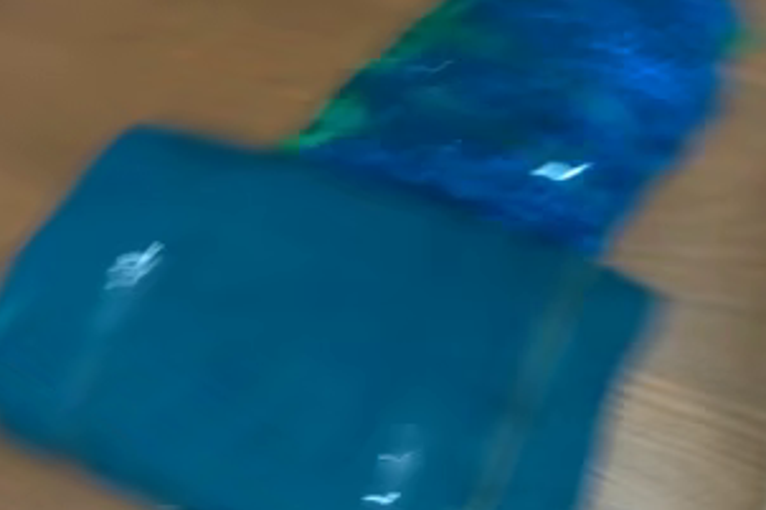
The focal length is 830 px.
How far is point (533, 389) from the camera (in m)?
0.38
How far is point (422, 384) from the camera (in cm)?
36.9
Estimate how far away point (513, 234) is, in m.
0.42
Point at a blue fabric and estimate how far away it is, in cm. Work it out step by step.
Pixel: (305, 353)
Edge pixels: (15, 258), (585, 464)
Apparent size = sqrt((585 - 15)^2 + (464 - 258)^2) = 606 px
Actual size ≈ 28.7 cm
Distance from the camera = focal length * actual size / apparent size = 830 * 28.7 / 606 = 39.3 cm
